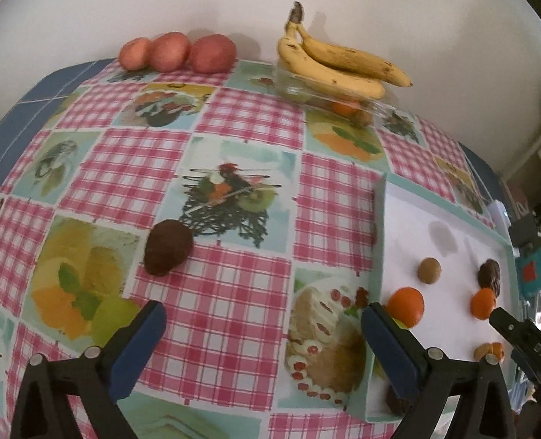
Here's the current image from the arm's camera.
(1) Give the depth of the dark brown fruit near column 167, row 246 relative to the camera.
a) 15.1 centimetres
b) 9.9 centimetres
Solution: a
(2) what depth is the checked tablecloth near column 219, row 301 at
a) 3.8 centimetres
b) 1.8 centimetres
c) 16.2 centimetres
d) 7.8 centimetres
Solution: c
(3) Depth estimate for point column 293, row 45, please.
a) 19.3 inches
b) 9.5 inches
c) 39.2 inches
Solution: b
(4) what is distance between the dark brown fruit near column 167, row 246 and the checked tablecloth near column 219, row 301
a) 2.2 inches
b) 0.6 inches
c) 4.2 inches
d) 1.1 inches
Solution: a
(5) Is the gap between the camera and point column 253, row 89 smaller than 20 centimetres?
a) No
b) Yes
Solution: a
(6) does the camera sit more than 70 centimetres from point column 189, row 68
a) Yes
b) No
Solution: b
